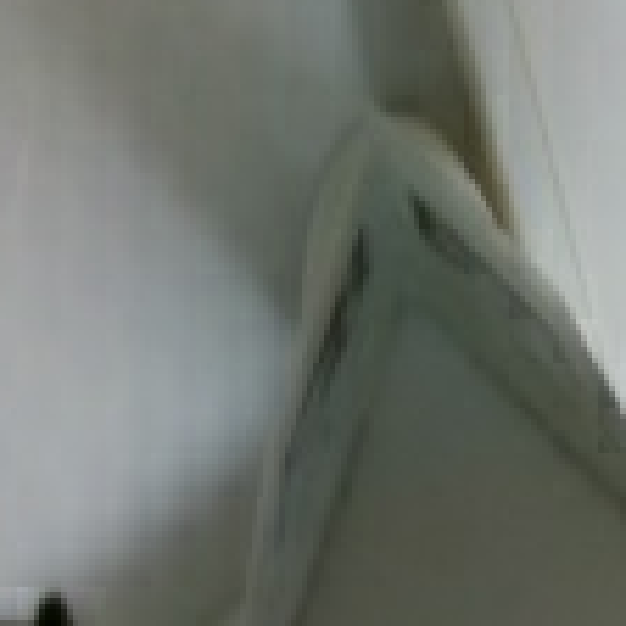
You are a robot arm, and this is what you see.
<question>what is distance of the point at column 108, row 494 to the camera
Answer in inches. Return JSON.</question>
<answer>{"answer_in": 6.4}</answer>
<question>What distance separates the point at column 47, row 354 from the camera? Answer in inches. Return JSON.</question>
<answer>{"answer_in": 6.3}</answer>
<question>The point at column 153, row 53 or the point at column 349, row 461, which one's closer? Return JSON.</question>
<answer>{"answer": "point at column 349, row 461"}</answer>
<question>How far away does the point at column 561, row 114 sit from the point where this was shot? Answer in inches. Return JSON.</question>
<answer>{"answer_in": 5.0}</answer>
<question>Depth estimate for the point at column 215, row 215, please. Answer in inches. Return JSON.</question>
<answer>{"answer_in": 6.1}</answer>
